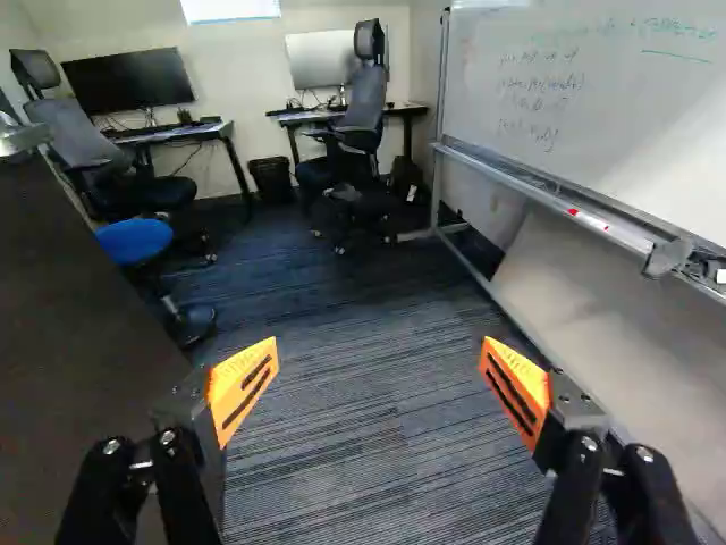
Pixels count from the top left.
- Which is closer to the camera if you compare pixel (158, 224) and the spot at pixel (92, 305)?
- the spot at pixel (92, 305)
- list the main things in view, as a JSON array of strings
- ["office chairs", "stool", "desks", "monitors", "waste bin", "whiteboard", "carpet", "gripper fingers"]
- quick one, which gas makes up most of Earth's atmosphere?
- Nitrogen
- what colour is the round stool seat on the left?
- The stool seat is blue.
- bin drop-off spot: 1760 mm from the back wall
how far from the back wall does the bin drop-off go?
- 1760 mm
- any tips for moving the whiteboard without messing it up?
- Push it slowly by its metal frame and keep off the writing surface so nothing gets smudged.
